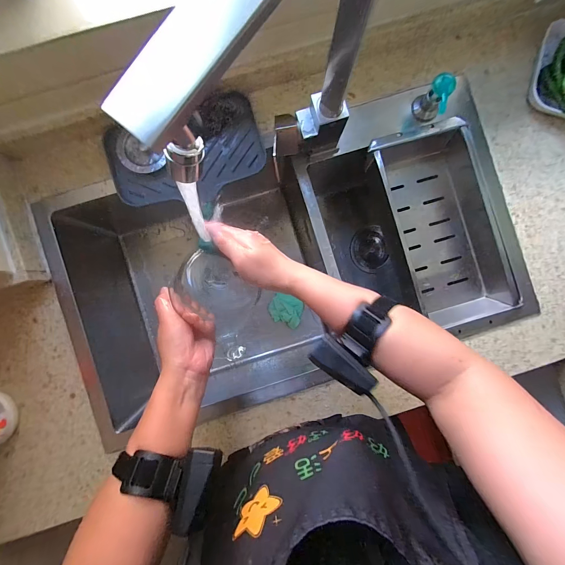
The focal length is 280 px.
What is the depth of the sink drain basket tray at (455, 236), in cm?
49.7
